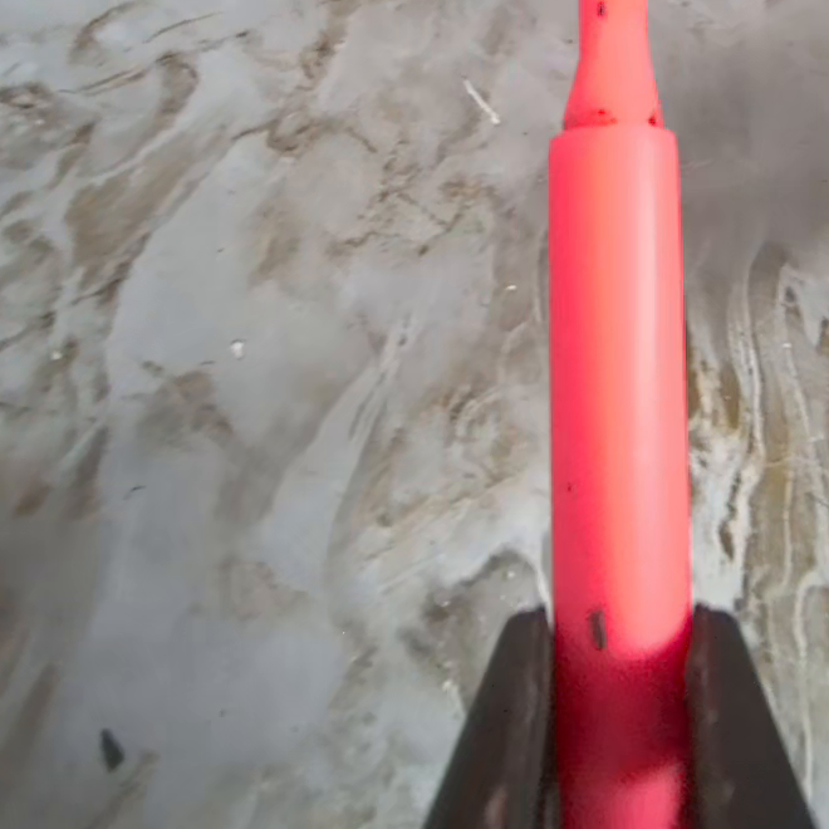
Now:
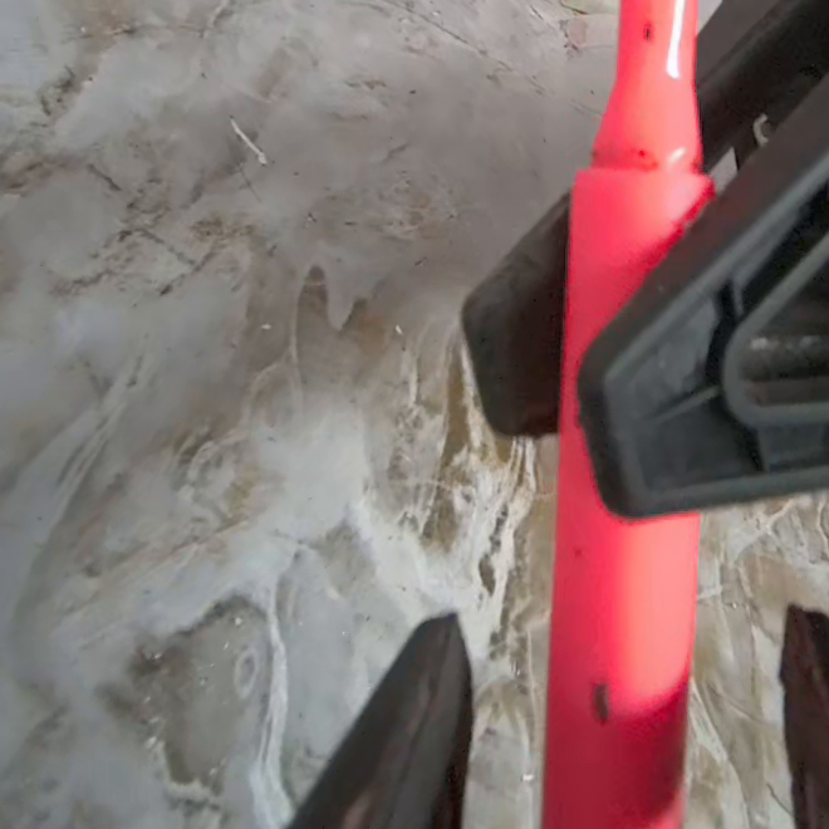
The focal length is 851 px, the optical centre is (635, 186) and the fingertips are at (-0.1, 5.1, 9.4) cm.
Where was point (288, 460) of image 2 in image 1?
[540, 419]
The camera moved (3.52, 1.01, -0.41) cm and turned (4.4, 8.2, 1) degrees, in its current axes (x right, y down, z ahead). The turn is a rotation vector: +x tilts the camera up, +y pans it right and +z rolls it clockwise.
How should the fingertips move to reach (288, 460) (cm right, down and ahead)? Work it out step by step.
Same point in image 1: (540, 419)
Lens distortion: small
Without the rotation = (540, 419) rotated by (-4.4, -8.2, -1) degrees = (415, 501)
Disparity in x = 415 - 288 = 127 px
Pixels from centre = 415 - 635 = -220 px
Depth = (focal length · move right - pixels from centre · move ahead) / disparity = (851 · 3.52 - (-220) · (-0.41)) / 127 = (2995.52 - 90.2) / 127 = 2905.32 / 127 = 22.9 cm
Right of the camera ≈ -9.3 cm
Down from the camera ≈ 6.9 cm
Offset = (right, down, depth) - fingertips = (-9.3, 6.9, 22.9) - (-0.1, 5.1, 9.4) = (-9.2, 1.8, 13.5) cm
Between the fingers? no
